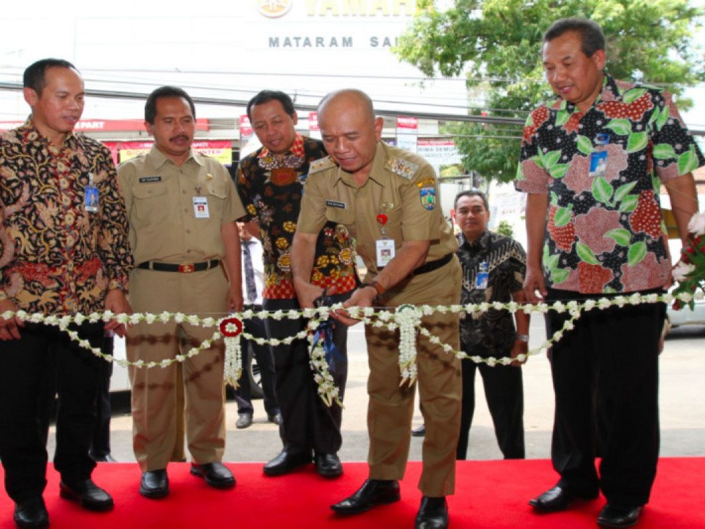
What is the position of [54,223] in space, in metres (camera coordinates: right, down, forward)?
(-1.11, -0.15, 3.08)

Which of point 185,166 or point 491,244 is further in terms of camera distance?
point 491,244

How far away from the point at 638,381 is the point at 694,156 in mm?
807

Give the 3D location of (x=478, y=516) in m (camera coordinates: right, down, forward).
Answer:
(0.47, 0.93, 3.09)

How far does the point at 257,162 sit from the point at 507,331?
5.32 ft

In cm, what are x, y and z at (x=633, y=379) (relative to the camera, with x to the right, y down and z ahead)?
(100, 41, 298)

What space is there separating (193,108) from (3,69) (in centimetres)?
2046

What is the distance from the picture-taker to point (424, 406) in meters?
3.08

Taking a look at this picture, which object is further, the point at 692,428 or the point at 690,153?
the point at 692,428

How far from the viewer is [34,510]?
3.02 meters

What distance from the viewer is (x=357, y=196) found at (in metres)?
3.13

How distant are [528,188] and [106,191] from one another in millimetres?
1656

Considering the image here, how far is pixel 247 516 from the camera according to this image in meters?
3.12

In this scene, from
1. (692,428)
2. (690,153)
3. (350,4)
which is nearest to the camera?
(690,153)

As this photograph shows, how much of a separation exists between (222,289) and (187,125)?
0.73 m

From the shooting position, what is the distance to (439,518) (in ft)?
9.73

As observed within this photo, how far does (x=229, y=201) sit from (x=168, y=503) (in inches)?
52.6

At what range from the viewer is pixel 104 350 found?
333cm

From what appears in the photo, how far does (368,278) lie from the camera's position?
3.30 metres

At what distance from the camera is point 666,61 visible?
1439 centimetres

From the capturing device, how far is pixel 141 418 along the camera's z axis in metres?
3.52

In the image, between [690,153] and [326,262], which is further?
[326,262]

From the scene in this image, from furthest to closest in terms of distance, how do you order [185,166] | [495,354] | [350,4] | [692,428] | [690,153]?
[350,4], [692,428], [495,354], [185,166], [690,153]
